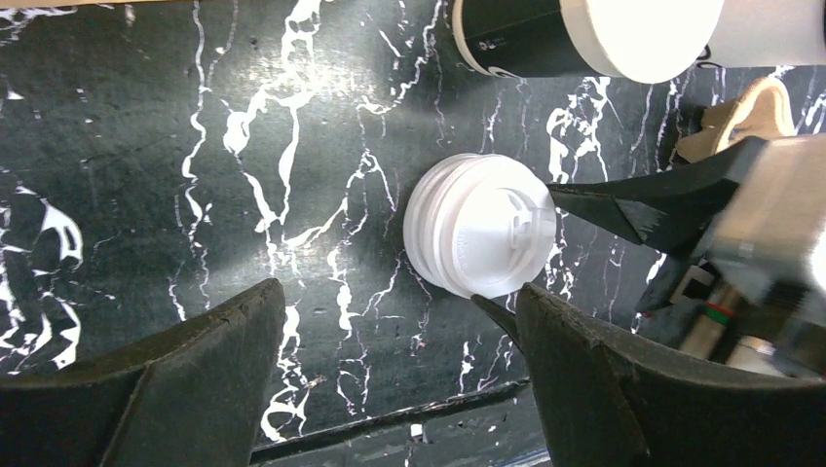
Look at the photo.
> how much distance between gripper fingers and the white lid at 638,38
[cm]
About 13.9 centimetres.
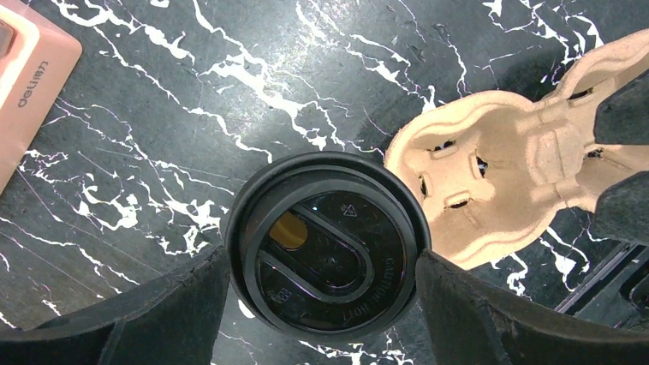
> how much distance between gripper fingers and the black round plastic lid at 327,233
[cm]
About 0.9 centimetres.
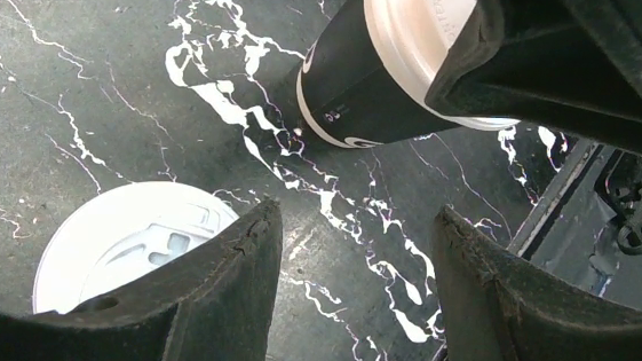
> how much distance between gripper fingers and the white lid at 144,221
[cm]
About 9.9 centimetres.
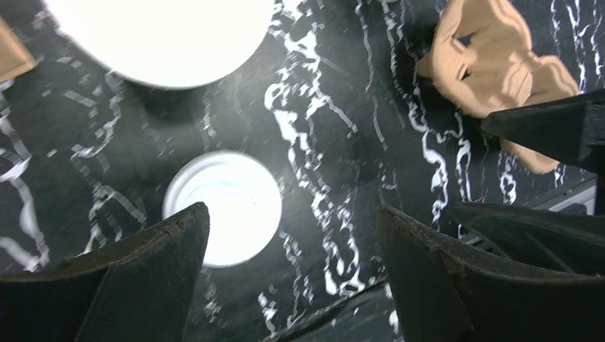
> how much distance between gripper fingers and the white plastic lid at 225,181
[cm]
About 10.3 centimetres.
